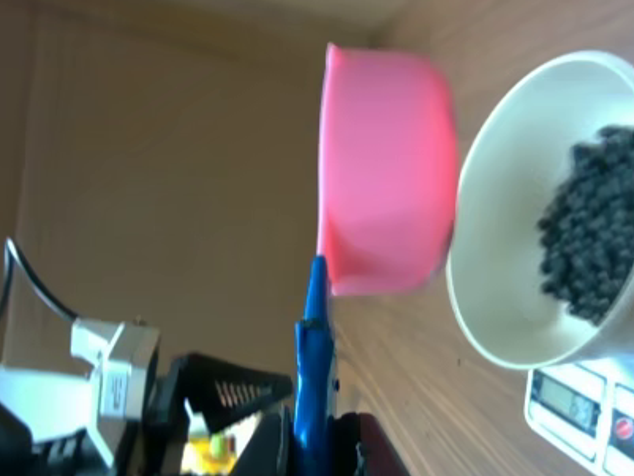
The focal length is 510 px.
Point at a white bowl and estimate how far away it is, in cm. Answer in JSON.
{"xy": [587, 92], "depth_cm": 28.2}
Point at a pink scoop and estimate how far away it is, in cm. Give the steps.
Location: (386, 146)
Edge pixels: (386, 290), (390, 52)
Size in the image = √((390 - 386)² + (290 - 52)²) = 238 px
True size ≈ 6.6 cm
Distance = focal length × true size / size in the image = 510 × 6.6 / 238 = 14.1 cm
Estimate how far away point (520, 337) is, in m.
0.307
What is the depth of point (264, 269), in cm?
100.8
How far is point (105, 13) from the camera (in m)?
0.907
